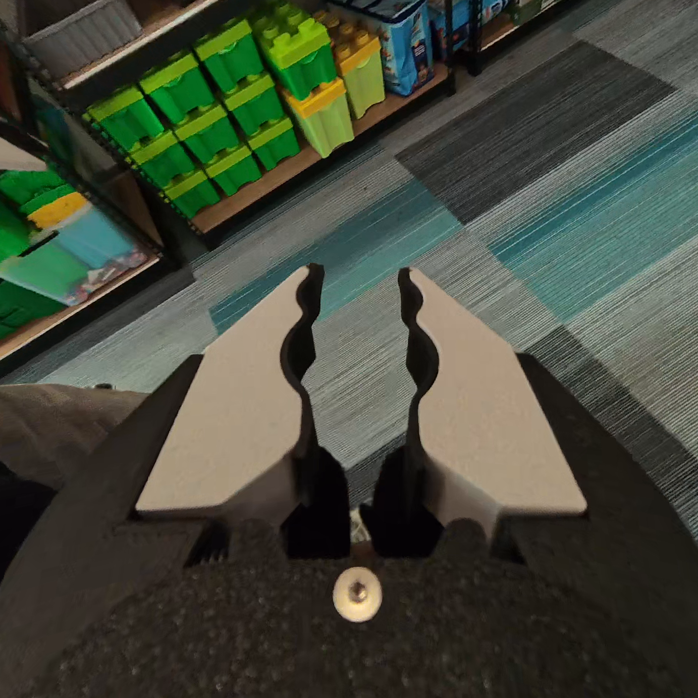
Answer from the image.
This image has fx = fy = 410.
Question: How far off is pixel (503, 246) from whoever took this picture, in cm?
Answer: 128.5 centimeters, roughly.

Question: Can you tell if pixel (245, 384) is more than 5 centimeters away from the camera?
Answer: Yes

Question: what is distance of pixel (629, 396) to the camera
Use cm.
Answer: Its depth is about 103.4 centimeters.

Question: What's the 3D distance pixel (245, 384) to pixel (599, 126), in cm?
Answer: Estimated: 175.7 centimeters.

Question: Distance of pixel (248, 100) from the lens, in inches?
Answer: 51.8 inches.

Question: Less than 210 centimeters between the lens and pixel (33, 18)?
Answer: Yes

